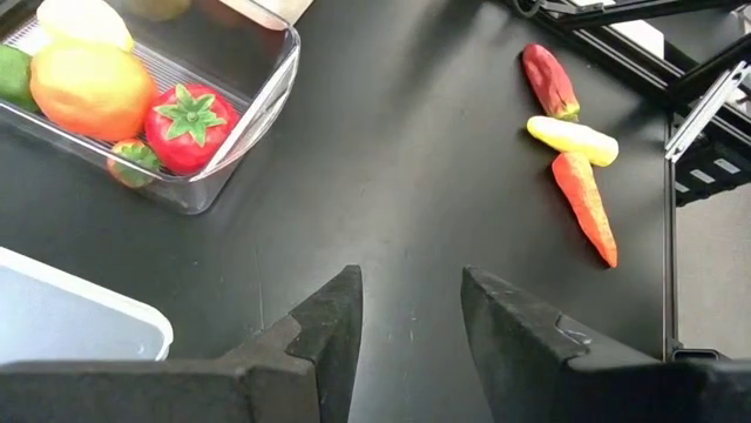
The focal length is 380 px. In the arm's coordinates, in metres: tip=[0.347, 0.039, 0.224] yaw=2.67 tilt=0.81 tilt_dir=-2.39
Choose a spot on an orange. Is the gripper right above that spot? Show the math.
Orange: at (92, 86)
Going straight down, the gripper lands at: (299, 343)
Offset right in the image ≈ -0.164 m
Offset up in the image ≈ 0.156 m
Image right, in the arm's axes = (cos(yaw), sin(yaw)) = (cos(2.67), sin(2.67)) = (-0.891, 0.454)
Image up, in the arm's axes = (-sin(yaw), cos(yaw)) = (-0.454, -0.891)
Move = offset right × image right + offset up × image up = -0.164 × (-0.891, 0.454) + 0.156 × (-0.454, -0.891) = (0.075, -0.213) m
Target = tip + move = (0.347, 0.039) + (0.075, -0.213) = (0.422, -0.174) m
Length of the move = √(0.075² + (-0.213)²) = 0.226 m
Lined up (within 0.02 m)? 0.226 ≥ 0.02, so no
